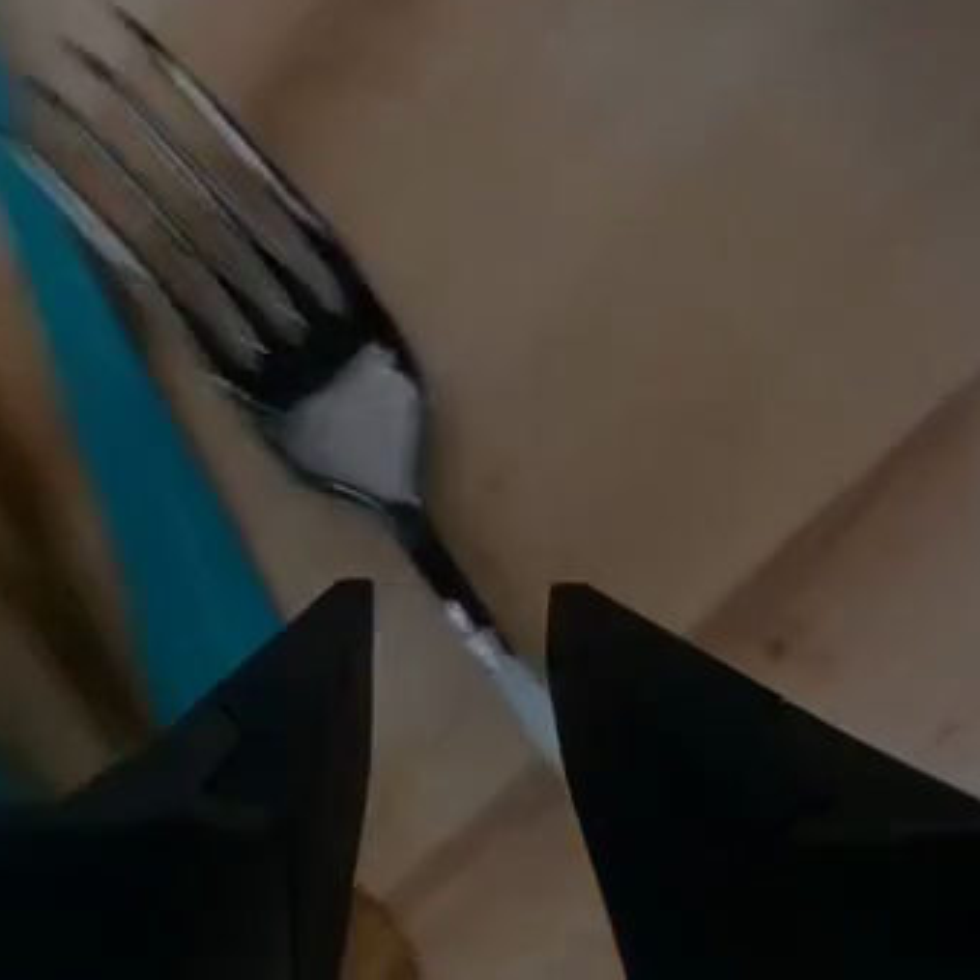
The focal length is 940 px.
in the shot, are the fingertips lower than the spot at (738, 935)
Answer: nope
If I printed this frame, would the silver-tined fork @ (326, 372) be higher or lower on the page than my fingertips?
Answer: higher
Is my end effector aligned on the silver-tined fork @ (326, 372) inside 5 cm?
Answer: yep
